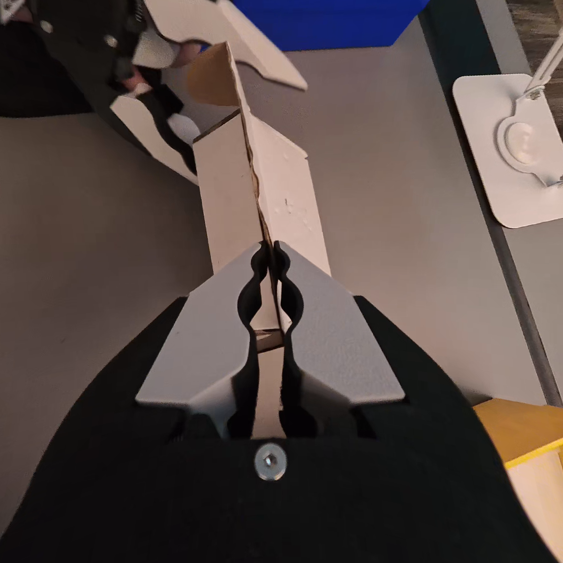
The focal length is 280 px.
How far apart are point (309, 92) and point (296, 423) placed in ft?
1.227

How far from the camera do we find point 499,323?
1.158 feet

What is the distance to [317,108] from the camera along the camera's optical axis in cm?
33.1

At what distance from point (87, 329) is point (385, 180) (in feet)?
1.180

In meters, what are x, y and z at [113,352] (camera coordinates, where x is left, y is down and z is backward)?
(0.153, 0.064, -0.251)

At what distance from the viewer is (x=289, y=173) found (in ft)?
0.668

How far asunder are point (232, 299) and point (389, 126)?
1.197ft

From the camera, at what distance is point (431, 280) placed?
0.338m

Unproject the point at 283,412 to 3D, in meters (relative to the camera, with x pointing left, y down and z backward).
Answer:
(-0.001, 0.126, -0.276)

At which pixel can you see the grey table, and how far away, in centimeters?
(51,224), 25.0 centimeters

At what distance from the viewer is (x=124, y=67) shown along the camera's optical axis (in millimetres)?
172

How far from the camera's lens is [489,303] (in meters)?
0.354

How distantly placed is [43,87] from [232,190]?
237 mm

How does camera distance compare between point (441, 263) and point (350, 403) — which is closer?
point (350, 403)

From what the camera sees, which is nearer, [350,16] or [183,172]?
[183,172]

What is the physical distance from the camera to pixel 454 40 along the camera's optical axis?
1.302 feet

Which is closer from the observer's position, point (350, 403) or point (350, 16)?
point (350, 403)

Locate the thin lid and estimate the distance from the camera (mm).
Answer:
(287, 203), 192 mm

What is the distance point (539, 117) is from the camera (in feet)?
1.337
